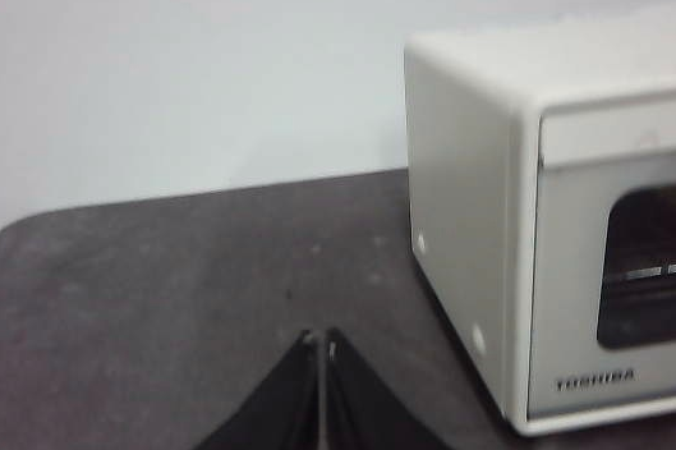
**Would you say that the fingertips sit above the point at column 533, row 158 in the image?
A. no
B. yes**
A

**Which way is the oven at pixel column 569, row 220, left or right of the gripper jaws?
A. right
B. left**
A

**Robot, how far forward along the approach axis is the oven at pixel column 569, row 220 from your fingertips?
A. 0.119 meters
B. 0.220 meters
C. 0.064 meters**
A

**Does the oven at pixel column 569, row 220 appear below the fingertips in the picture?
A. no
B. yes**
A

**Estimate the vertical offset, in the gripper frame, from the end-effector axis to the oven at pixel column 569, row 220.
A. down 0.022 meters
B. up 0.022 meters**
A

